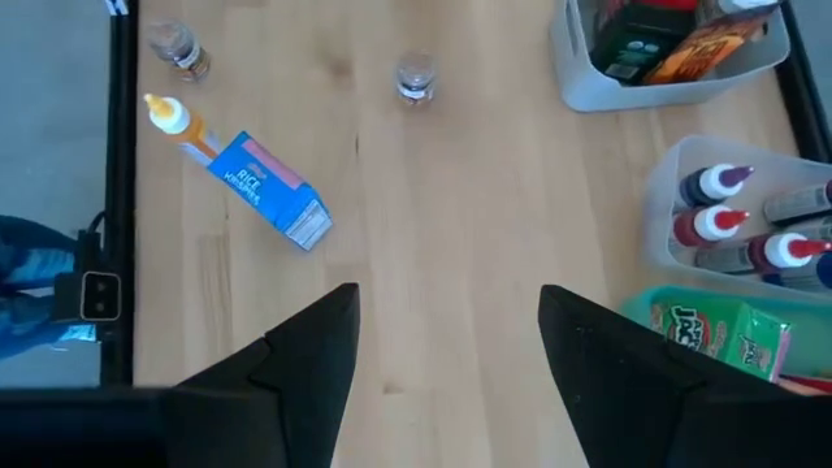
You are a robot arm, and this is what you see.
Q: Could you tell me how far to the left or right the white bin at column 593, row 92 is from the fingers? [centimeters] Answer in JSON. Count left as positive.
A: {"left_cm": -16.7}
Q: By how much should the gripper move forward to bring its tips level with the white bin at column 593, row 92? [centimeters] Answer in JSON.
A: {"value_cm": 34.4}
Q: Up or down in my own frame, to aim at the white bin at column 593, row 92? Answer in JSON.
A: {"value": "up"}
